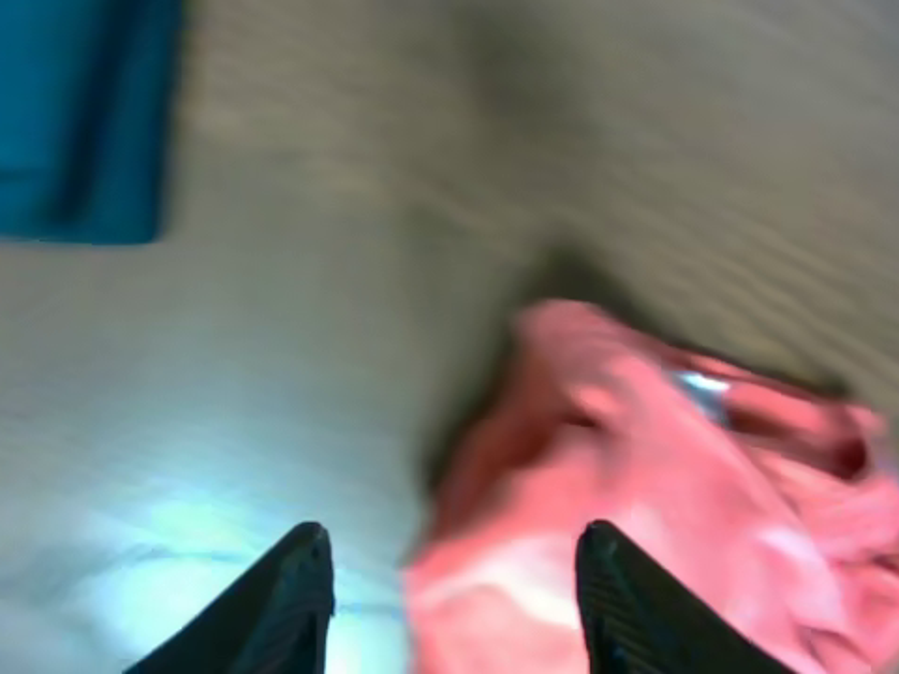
gripper advance to level with the red fabric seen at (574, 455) (mm) = 140
the red fabric lateral side relative to the gripper = right
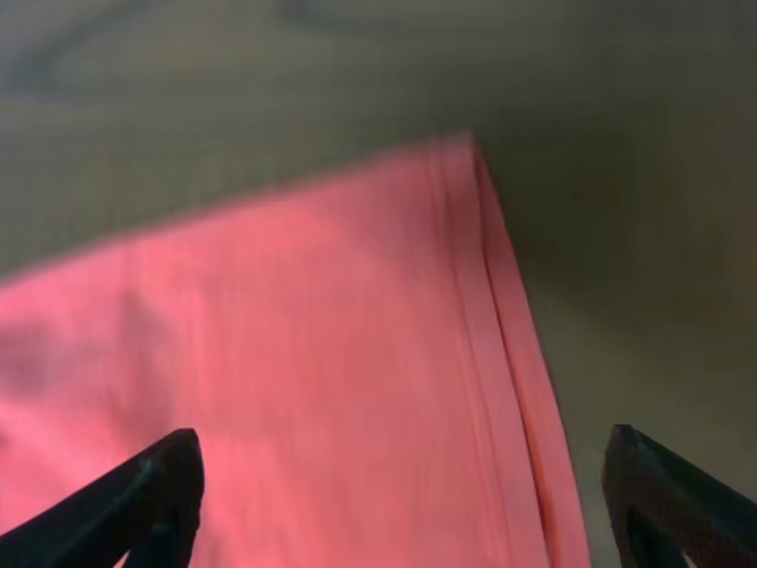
gripper advance to level with the red fabric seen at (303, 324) (mm) = 114
the red fabric lateral side relative to the gripper = left
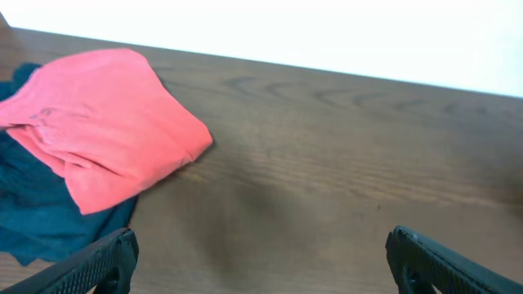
gripper advance to level with the red fabric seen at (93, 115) (mm) = 257
the red fabric lateral side relative to the gripper = left
